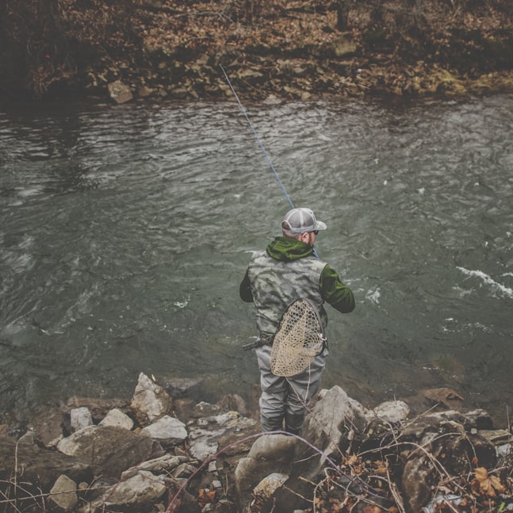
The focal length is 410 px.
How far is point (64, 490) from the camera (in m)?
3.299
